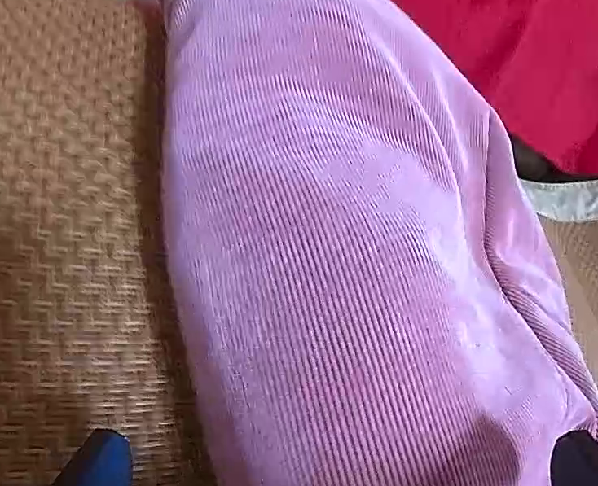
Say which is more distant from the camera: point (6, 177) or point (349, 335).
point (6, 177)

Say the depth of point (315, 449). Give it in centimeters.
11.1

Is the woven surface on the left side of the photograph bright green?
No, it is tan-brown.

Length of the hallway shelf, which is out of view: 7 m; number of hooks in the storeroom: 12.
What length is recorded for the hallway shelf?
7 m

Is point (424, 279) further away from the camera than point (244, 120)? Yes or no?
no

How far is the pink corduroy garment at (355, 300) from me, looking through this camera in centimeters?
12.3

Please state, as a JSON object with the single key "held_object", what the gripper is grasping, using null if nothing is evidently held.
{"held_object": null}

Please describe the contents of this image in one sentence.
A pink, ribbed piece of fabric resembling corduroy lies on a woven tan surface, with red fabric at the upper right and two dark gripper tips at the lower edge.

